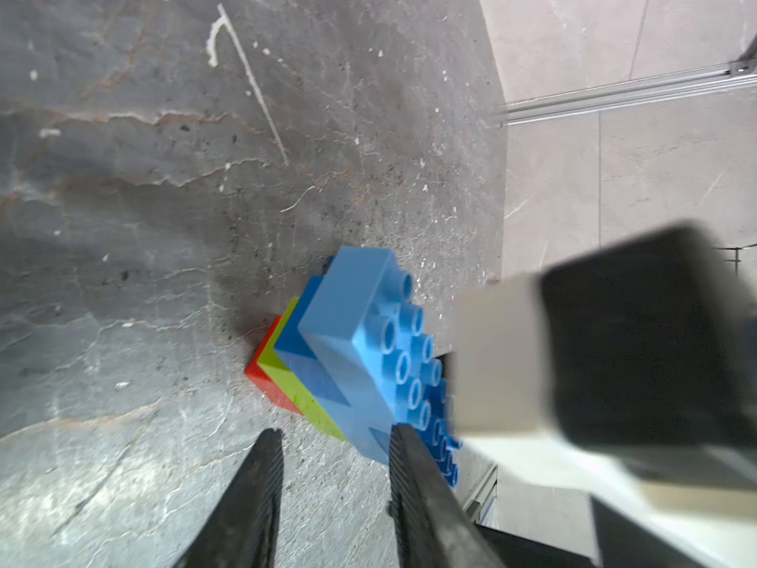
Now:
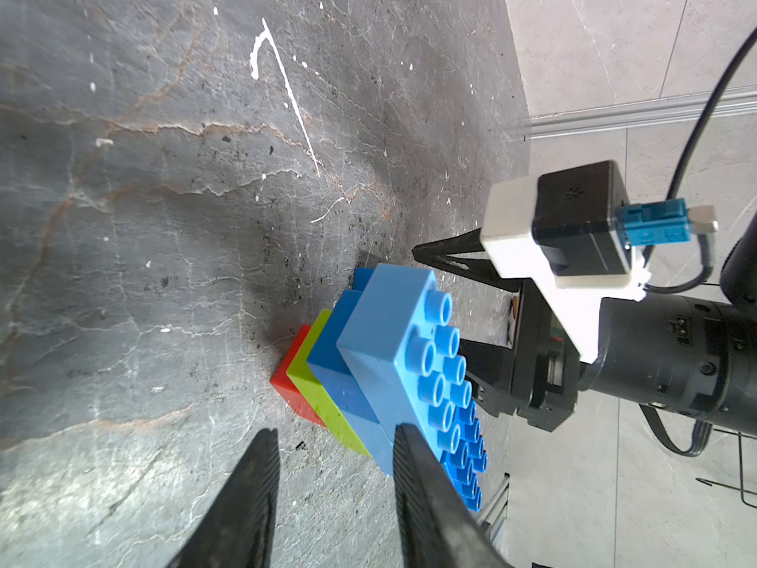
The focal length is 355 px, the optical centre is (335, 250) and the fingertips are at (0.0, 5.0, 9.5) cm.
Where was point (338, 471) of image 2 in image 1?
[320, 459]
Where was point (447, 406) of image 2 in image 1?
[413, 383]
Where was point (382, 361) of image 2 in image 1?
[342, 342]
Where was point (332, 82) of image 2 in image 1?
[297, 69]
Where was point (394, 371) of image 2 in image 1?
[355, 350]
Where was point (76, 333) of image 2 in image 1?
[28, 331]
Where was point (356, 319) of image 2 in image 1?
[318, 303]
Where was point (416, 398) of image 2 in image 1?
[380, 376]
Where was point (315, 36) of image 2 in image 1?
[276, 22]
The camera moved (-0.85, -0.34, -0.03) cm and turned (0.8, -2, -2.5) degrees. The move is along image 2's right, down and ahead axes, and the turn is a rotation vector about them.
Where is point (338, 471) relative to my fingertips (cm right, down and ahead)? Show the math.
In image 1: (320, 459)
Lens distortion: small
With the camera's turn undone = (320, 459) rotated by (-0.8, 2, 2.5) degrees = (323, 465)
Disparity in x = 323 − 338 = -15 px
Pixels from centre = 323 − 335 = -12 px
Depth = (focal length × move right − pixels from centre × move ahead) / disparity = (355 × (-0.85) − (-12) × (-0.03)) / (-15) = (-301.75 − 0.36) / (-15) = -302.11 / (-15) = 20.1 cm
Right of the camera ≈ 0.1 cm
Down from the camera ≈ 11.8 cm
From the fingertips = (right, down, depth) − fingertips = (0.1, 11.8, 20.1) − (0.0, 5.0, 9.5) = (0.1, 6.8, 10.6) cm
Is that point where the fingertips would close? no
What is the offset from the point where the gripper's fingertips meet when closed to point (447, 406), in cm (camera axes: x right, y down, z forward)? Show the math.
In image 1: (413, 383)
Lens distortion: small
With the camera's turn undone = (413, 383) rotated by (-0.8, 2, 2.5) degrees = (420, 393)
Disparity in x = 420 − 447 = -27 px
Pixels from centre = 420 − 335 = 85 px
Depth = (focal length × move right − pixels from centre × move ahead) / disparity = (355 × (-0.85) − 85 × (-0.03)) / (-27) = (-301.75 − (-2.55)) / (-27) = -299.2 / (-27) = 11.1 cm
Right of the camera ≈ 3.5 cm
Down from the camera ≈ 4.6 cm
From the fingertips = (right, down, depth) − fingertips = (3.5, 4.6, 11.1) − (0.0, 5.0, 9.5) = (3.5, -0.4, 1.6) cm
Is that point where the fingertips would close? no
